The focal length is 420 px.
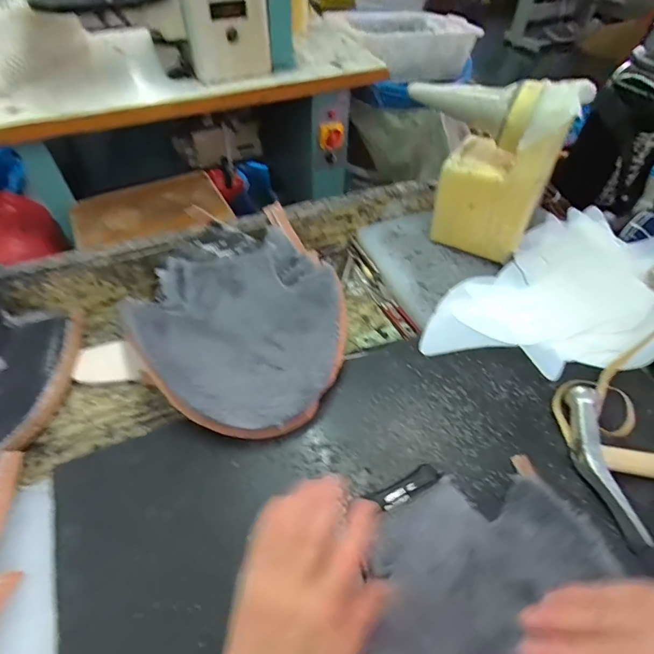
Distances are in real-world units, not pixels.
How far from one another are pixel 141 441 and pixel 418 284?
1.196 feet

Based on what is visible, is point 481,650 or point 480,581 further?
point 480,581

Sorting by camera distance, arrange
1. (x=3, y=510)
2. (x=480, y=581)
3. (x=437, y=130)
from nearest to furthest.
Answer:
(x=480, y=581)
(x=3, y=510)
(x=437, y=130)

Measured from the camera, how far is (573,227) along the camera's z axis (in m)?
0.540

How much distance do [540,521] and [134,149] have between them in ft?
5.655

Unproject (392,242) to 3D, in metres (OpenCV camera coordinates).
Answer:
(0.094, -0.121, 0.595)

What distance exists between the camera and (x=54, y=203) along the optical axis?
1.074 m

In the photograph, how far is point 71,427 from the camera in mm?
437

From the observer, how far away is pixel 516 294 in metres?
0.536

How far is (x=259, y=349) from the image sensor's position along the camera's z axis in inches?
16.77

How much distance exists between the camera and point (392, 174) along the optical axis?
142.2 cm

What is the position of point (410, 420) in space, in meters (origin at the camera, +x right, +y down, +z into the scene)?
(0.083, 0.094, 0.418)

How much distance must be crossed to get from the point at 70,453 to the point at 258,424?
202 mm

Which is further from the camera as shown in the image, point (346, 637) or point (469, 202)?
point (469, 202)

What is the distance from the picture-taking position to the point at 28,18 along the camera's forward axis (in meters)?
0.985

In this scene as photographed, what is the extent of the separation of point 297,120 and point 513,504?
1.274 metres

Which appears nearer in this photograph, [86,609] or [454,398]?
[86,609]

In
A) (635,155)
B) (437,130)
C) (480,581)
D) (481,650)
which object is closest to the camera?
(481,650)

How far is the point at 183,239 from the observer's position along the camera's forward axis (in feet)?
1.715

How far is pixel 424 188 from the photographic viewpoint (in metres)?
0.622

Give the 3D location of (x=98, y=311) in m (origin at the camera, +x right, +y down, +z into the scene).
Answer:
(-0.292, -0.020, 0.534)

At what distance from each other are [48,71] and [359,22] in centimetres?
110.1

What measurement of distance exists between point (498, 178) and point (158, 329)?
0.422 metres
